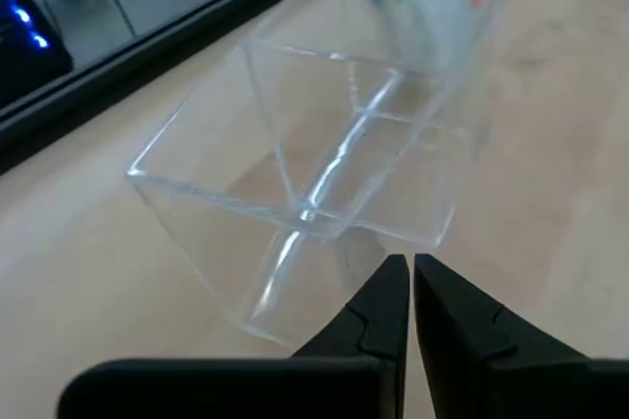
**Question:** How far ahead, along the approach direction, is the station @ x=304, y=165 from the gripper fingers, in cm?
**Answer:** 11 centimetres

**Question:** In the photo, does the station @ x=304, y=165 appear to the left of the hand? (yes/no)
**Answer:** Yes

